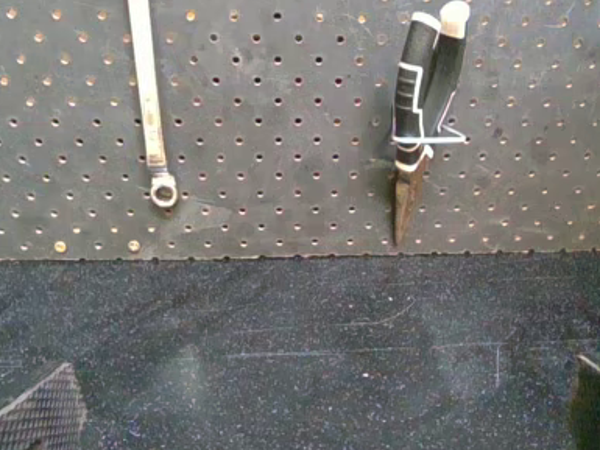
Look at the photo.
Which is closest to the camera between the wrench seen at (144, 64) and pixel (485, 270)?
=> The wrench seen at (144, 64).
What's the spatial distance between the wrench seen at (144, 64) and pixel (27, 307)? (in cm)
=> 17.5 centimetres.
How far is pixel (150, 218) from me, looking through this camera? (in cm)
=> 36.3 centimetres.
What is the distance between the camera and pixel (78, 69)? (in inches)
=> 12.3 inches.
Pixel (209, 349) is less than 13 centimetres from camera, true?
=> No.
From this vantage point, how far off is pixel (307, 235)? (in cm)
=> 37.5 centimetres.
